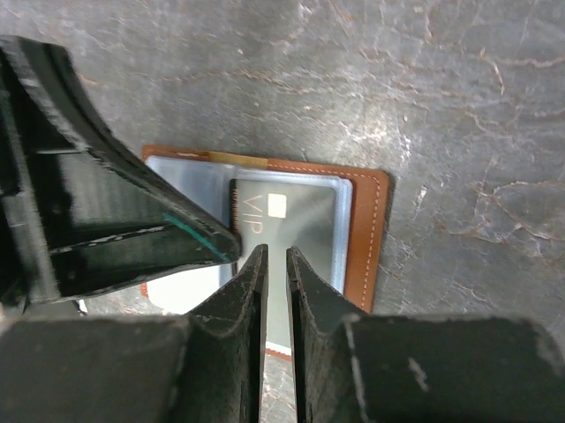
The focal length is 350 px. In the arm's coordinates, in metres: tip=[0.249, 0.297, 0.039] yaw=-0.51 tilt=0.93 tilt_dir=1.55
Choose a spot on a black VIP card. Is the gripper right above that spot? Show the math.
Black VIP card: pixel (277, 215)
Where the gripper would land: (305, 243)
Offset right in the image ~ -0.010 m
Offset up in the image ~ 0.014 m
Image right, in the arm's axes = (cos(yaw), sin(yaw)) = (cos(-0.51), sin(-0.51)) = (0.873, -0.488)
Image up, in the arm's axes = (-sin(yaw), cos(yaw)) = (0.488, 0.873)
Move = offset right * image right + offset up * image up = -0.010 * (0.873, -0.488) + 0.014 * (0.488, 0.873) = (-0.002, 0.017) m
Goal = tip + move = (0.249, 0.297) + (-0.002, 0.017) = (0.247, 0.314) m
Distance to move = sqrt((-0.002)**2 + 0.017**2) = 0.017 m
Lined up (within 0.02 m)? 0.017 < 0.02, so yes
